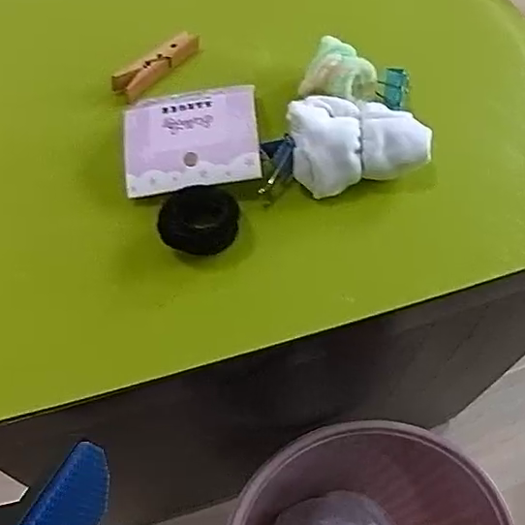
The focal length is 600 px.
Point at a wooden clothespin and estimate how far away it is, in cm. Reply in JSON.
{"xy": [155, 64], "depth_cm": 30.2}
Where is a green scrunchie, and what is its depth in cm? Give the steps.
Pixel: (337, 77)
Edges: (306, 66), (377, 69)
Size in the image = sqrt((377 - 306)^2 + (69 - 66)^2) = 71 px
Actual size: about 3.8 cm
Distance from the camera = focal length * actual size / size in the image = 600 * 3.8 / 71 = 32.1 cm
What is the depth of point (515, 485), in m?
0.632
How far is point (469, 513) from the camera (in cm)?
43.8
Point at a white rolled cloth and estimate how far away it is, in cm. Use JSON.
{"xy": [356, 144], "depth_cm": 27.1}
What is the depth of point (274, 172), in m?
0.275
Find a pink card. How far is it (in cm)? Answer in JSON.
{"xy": [192, 139], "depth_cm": 26.5}
